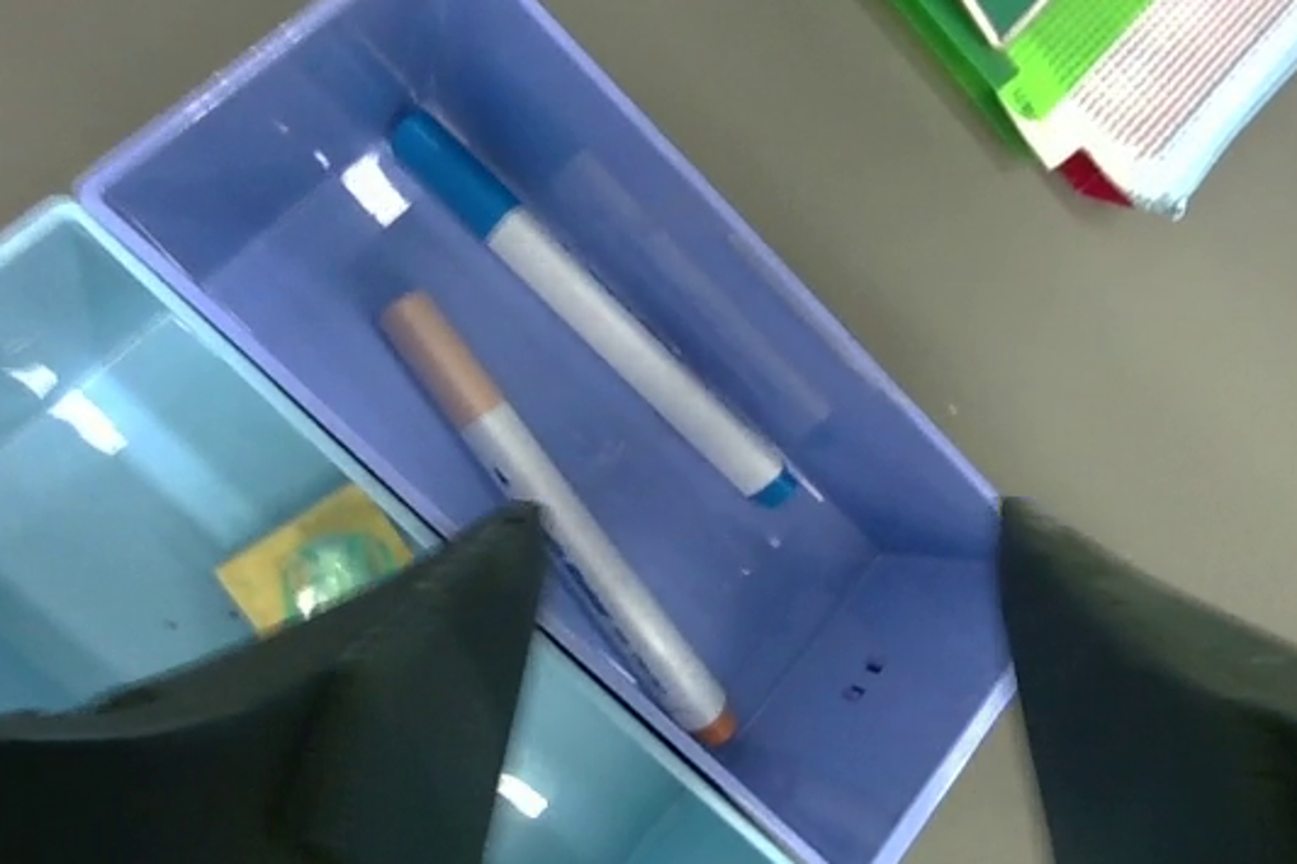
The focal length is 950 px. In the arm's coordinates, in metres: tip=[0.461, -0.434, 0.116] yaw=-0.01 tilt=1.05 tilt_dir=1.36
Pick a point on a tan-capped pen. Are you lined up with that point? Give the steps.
Tan-capped pen: pixel (585, 543)
Going straight down, the gripper lands at: (653, 527)
Error right in the picture: about -0.017 m
Error up in the picture: about -0.004 m
Picture right, in the arm's axes = (cos(yaw), sin(yaw)) = (cos(-0.01), sin(-0.01)) = (1.000, -0.010)
Picture up, in the arm's axes = (-sin(yaw), cos(yaw)) = (0.010, 1.000)
Move = error right * picture right + error up * picture up = -0.017 * (1.000, -0.010) + (-0.004) * (0.010, 1.000) = (-0.017, -0.004) m
Target = tip + move = (0.461, -0.434) + (-0.017, -0.004) = (0.444, -0.438) m
Distance to move = sqrt((-0.017)^2 + (-0.004)^2) = 0.017 m
Lined up (within 0.02 m)? 0.017 < 0.02, so yes
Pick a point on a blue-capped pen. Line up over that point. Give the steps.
Blue-capped pen: pixel (604, 344)
Going straight down, the gripper lands at: (653, 527)
Error right in the picture: about -0.013 m
Error up in the picture: about 0.043 m
Picture right, in the arm's axes = (cos(yaw), sin(yaw)) = (cos(-0.01), sin(-0.01)) = (1.000, -0.010)
Picture up, in the arm's axes = (-sin(yaw), cos(yaw)) = (0.010, 1.000)
Move = error right * picture right + error up * picture up = -0.013 * (1.000, -0.010) + 0.043 * (0.010, 1.000) = (-0.013, 0.043) m
Target = tip + move = (0.461, -0.434) + (-0.013, 0.043) = (0.448, -0.391) m
Distance to move = sqrt((-0.013)^2 + 0.043^2) = 0.045 m
Lined up already (within 0.02 m)? 0.045 >= 0.02, so no
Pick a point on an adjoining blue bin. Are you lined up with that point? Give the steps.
Adjoining blue bin: pixel (113, 376)
Going straight down, the gripper lands at: (653, 527)
Error right in the picture: about -0.115 m
Error up in the picture: about 0.030 m
Picture right, in the arm's axes = (cos(yaw), sin(yaw)) = (cos(-0.01), sin(-0.01)) = (1.000, -0.010)
Picture up, in the arm's axes = (-sin(yaw), cos(yaw)) = (0.010, 1.000)
Move = error right * picture right + error up * picture up = -0.115 * (1.000, -0.010) + 0.030 * (0.010, 1.000) = (-0.115, 0.031) m
Target = tip + move = (0.461, -0.434) + (-0.115, 0.031) = (0.346, -0.403) m
Distance to move = sqrt((-0.115)^2 + 0.031^2) = 0.119 m
Lined up (within 0.02 m)? 0.119 >= 0.02, so no
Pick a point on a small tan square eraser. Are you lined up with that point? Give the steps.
Small tan square eraser: pixel (319, 560)
Going straight down, the gripper lands at: (653, 527)
Error right in the picture: about -0.071 m
Error up in the picture: about -0.007 m
Picture right, in the arm's axes = (cos(yaw), sin(yaw)) = (cos(-0.01), sin(-0.01)) = (1.000, -0.010)
Picture up, in the arm's axes = (-sin(yaw), cos(yaw)) = (0.010, 1.000)
Move = error right * picture right + error up * picture up = -0.071 * (1.000, -0.010) + (-0.007) * (0.010, 1.000) = (-0.071, -0.006) m
Target = tip + move = (0.461, -0.434) + (-0.071, -0.006) = (0.390, -0.440) m
Distance to move = sqrt((-0.071)^2 + (-0.006)^2) = 0.071 m
Lined up (within 0.02 m)? 0.071 >= 0.02, so no
